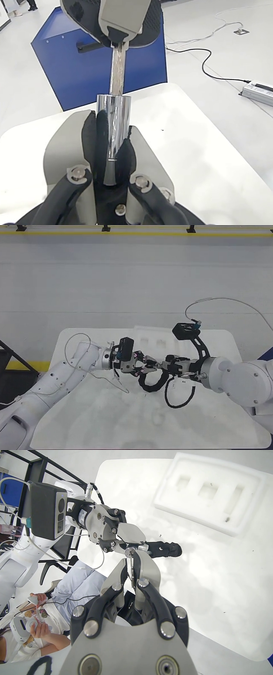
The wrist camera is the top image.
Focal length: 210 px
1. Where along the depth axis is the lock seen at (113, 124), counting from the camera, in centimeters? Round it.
11cm
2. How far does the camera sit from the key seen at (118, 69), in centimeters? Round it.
11cm
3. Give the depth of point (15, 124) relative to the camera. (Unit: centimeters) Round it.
176cm
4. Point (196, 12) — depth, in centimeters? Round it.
337cm
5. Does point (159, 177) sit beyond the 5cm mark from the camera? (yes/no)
Yes
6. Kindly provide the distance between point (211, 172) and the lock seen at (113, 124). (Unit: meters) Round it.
0.35m
